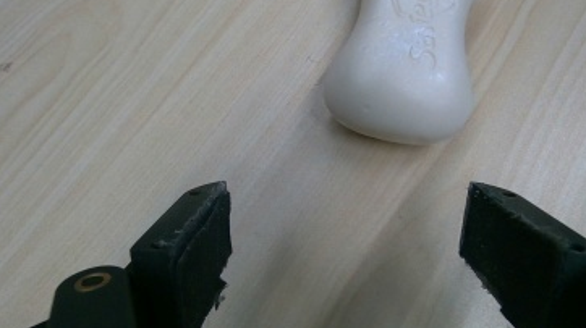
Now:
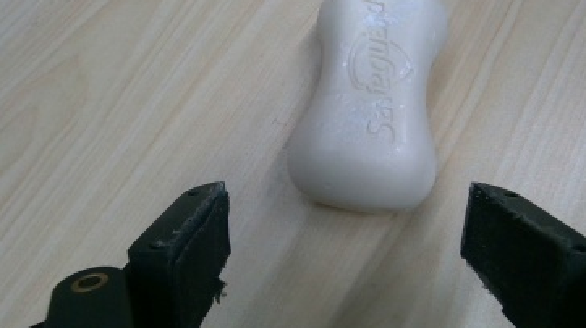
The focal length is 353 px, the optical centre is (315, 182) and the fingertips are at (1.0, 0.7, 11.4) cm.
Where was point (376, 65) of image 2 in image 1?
out of view
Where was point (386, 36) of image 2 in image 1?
out of view
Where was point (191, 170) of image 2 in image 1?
[225, 99]
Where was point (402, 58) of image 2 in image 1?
out of view
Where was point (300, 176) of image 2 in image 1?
[339, 99]
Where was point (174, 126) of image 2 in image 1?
[207, 58]
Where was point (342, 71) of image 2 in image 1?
[385, 0]
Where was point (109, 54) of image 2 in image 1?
out of view
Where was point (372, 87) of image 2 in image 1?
[414, 17]
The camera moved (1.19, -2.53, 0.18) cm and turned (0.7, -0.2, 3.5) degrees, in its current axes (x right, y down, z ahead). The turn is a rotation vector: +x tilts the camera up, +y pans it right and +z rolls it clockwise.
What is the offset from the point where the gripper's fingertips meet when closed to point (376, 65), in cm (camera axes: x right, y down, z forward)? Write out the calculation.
In image 1: out of view, so can't triangulate
Depth by eye ≈ 12.0 cm
Right of the camera = (x - centre x) · depth / focal length = (376 - 315) · 12.0 / 353 = 2.1 cm
Down from the camera = (y - centre y) · depth / focal length = (65 - 182) · 12.0 / 353 = -4.0 cm
Offset = (right, down, depth) - fingertips = (2.1, -4.0, 12.0) - (1.0, 0.7, 11.4) = (1.1, -4.7, 0.6) cm
Between the fingers? no
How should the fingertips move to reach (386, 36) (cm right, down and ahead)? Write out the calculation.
In image 1: out of view, so can't triangulate
Depth by eye ≈ 12.4 cm
Right of the camera = (x - centre x) · depth / focal length = (386 - 315) · 12.4 / 353 = 2.5 cm
Down from the camera = (y - centre y) · depth / focal length = (36 - 182) · 12.4 / 353 = -5.1 cm
Offset = (right, down, depth) - fingertips = (2.5, -5.1, 12.4) - (1.0, 0.7, 11.4) = (1.5, -5.8, 1.0) cm
Between the fingers? no
